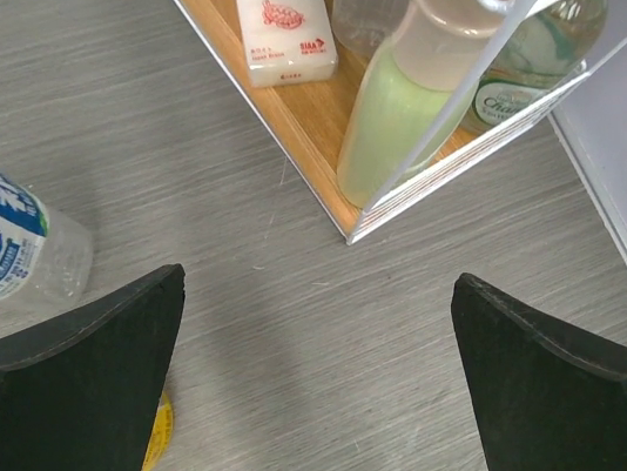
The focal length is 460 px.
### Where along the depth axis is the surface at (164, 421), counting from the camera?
~29.2 cm

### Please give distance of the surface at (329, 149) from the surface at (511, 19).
~24.7 cm

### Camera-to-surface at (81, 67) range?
~37.7 cm

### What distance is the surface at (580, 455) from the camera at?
~7.4 cm

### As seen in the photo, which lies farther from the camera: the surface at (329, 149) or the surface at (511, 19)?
the surface at (329, 149)

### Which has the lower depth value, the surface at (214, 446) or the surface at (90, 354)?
the surface at (90, 354)

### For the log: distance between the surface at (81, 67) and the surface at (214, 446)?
~31.4 cm

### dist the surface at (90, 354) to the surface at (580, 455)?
~9.1 cm

